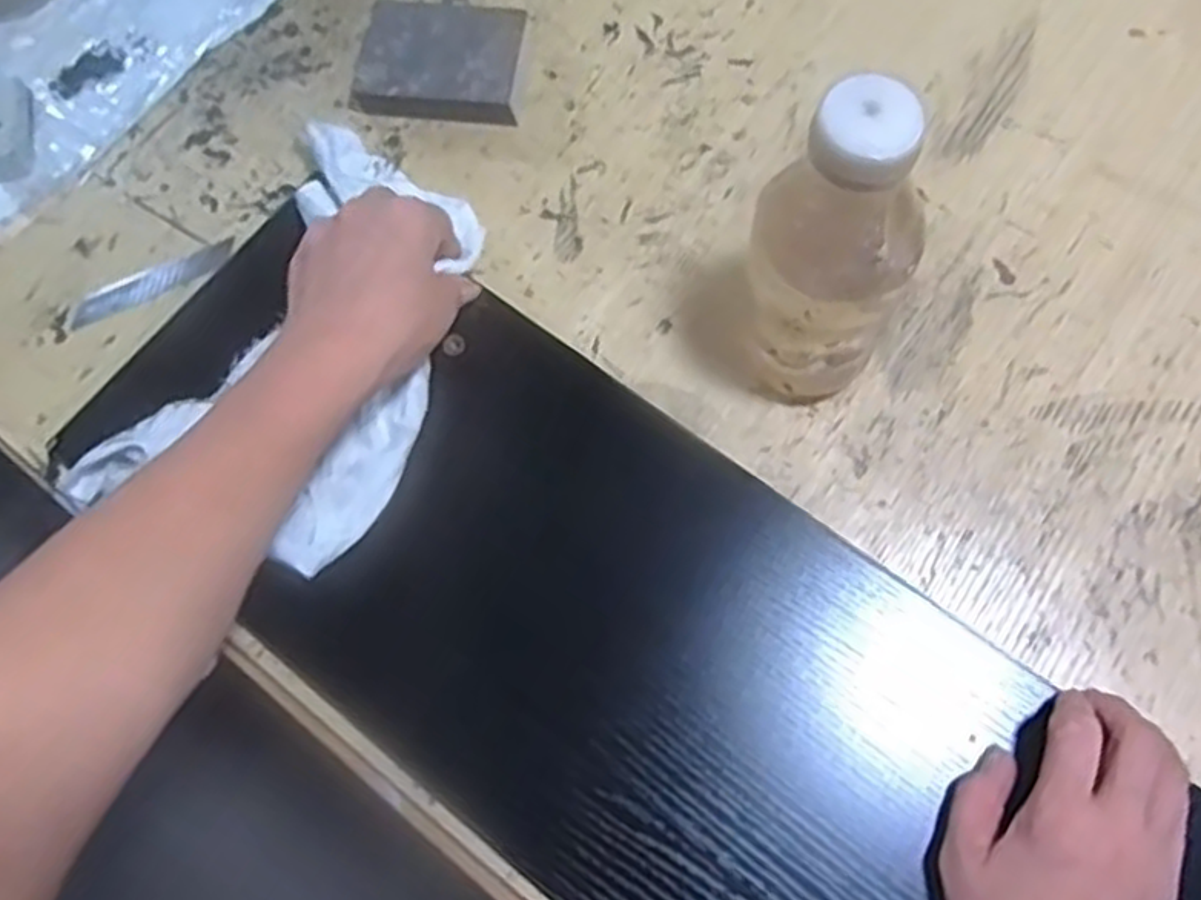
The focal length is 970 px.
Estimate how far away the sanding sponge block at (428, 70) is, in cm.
59.9
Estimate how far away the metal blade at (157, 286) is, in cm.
57.8
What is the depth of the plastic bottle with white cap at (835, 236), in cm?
44.1
